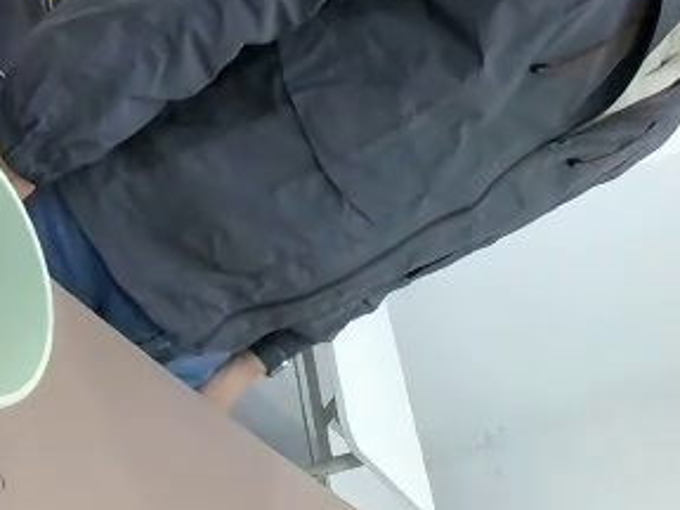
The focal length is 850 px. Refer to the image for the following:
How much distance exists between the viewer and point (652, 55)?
677mm

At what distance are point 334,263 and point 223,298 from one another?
105 millimetres

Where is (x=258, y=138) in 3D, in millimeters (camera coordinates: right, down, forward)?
(-65, -94, 674)

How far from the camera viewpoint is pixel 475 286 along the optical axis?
3.291 metres

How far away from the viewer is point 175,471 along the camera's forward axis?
673mm

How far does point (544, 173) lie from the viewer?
2.462 ft

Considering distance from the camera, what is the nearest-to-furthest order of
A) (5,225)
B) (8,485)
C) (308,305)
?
(5,225), (8,485), (308,305)

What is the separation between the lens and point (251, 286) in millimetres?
750

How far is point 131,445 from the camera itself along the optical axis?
614mm

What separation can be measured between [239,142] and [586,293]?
2.818 metres

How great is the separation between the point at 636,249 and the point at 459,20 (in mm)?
2687

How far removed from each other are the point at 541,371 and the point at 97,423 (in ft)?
10.524

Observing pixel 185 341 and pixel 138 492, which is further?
pixel 185 341

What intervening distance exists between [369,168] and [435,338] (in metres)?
2.880

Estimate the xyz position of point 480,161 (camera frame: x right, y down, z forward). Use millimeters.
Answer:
(118, -80, 708)

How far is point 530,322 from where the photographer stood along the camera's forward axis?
3.401 m

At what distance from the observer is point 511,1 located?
0.616 metres

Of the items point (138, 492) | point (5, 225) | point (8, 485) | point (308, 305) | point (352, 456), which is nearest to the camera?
point (5, 225)

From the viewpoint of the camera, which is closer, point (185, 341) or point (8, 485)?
point (8, 485)

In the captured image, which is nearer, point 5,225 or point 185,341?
point 5,225

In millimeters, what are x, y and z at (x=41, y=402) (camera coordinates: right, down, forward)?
(-194, 92, 522)

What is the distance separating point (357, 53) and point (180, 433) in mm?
346

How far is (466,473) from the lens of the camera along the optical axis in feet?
11.908
